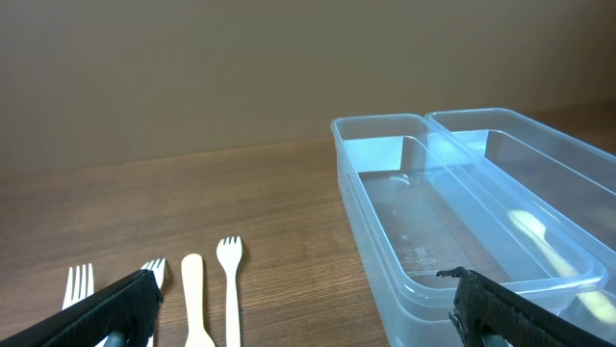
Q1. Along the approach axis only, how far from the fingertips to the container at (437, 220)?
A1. 258 millimeters

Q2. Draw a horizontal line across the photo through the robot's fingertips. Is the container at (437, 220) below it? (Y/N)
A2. N

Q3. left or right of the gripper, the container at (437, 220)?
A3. right

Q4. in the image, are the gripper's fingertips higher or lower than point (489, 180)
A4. lower

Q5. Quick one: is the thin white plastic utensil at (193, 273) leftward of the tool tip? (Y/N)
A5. Y

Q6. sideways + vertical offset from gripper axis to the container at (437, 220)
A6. 163 millimeters to the right and 153 millimeters down

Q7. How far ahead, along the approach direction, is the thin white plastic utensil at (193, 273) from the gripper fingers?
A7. 179 millimeters

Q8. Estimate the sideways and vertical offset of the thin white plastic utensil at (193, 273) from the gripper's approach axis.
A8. 121 millimeters to the left and 167 millimeters down

